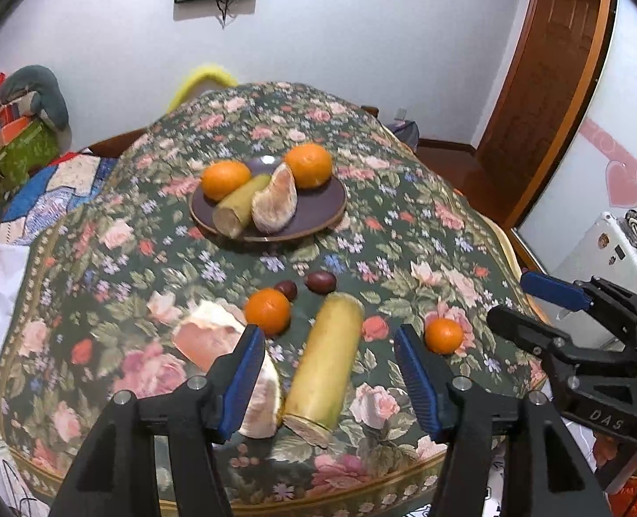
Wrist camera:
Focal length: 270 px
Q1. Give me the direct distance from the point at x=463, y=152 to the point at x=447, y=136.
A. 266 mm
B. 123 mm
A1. A. 266 mm

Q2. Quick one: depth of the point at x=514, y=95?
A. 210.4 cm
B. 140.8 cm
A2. B. 140.8 cm

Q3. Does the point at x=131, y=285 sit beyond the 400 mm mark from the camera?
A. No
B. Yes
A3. A. No

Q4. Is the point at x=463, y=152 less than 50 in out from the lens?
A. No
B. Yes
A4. A. No

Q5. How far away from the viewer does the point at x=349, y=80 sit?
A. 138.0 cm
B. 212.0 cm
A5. A. 138.0 cm

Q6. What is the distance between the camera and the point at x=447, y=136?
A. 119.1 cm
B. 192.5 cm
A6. B. 192.5 cm

